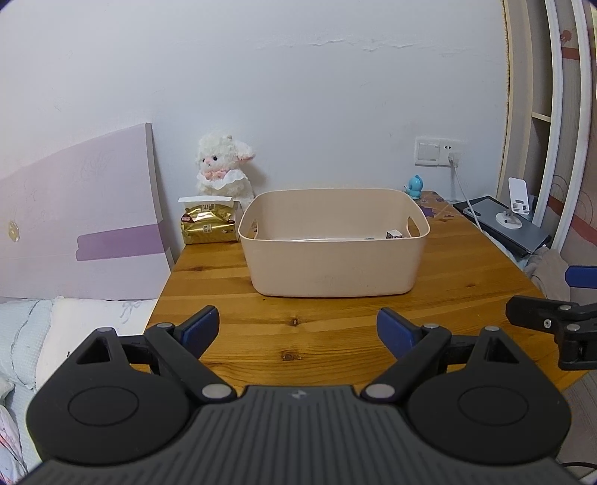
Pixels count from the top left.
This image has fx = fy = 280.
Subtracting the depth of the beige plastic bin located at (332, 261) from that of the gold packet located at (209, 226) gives 213 mm.
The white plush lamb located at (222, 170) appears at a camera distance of 656 mm.
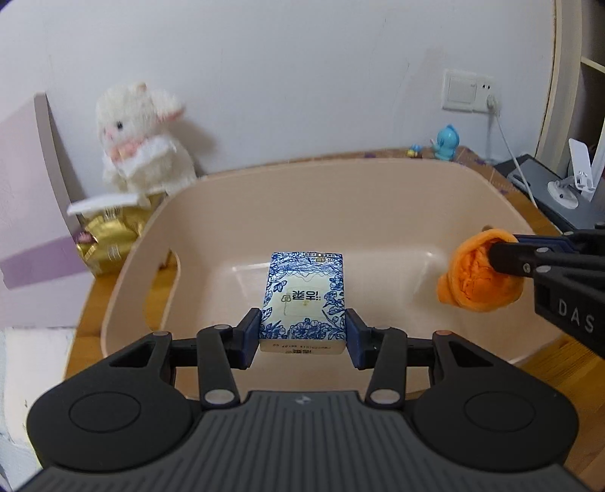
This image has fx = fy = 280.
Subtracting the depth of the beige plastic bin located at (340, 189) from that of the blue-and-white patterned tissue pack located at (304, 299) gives -111 mm.
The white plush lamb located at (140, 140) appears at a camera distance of 338 mm.
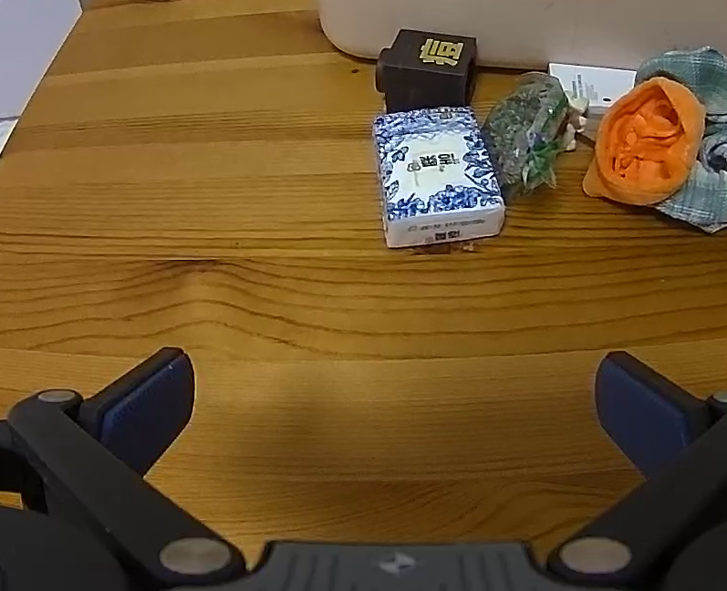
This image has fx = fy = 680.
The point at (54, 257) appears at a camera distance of 293 mm.
